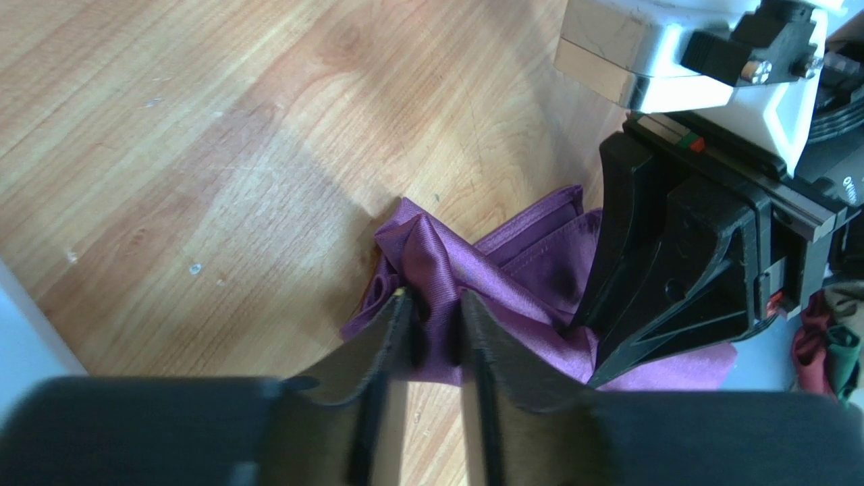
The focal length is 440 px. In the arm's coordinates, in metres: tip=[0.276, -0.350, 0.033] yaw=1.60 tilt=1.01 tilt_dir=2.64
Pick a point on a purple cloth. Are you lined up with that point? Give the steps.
Purple cloth: at (523, 267)
Where the gripper would land, going straight down: (436, 302)
Offset right in the image ≈ 0.070 m
Offset up in the image ≈ 0.006 m
Image right, in the arm's axes = (cos(yaw), sin(yaw)) = (cos(1.60), sin(1.60)) = (-0.029, 1.000)
Image up, in the arm's axes = (-sin(yaw), cos(yaw)) = (-1.000, -0.029)
Move = offset right × image right + offset up × image up = 0.070 × (-0.029, 1.000) + 0.006 × (-1.000, -0.029) = (-0.008, 0.070) m
Target = tip + move = (0.276, -0.350) + (-0.008, 0.070) = (0.268, -0.280) m
Distance to move = √((-0.008)² + 0.070²) = 0.070 m
Lined up (within 0.02 m)? 0.070 ≥ 0.02, so no
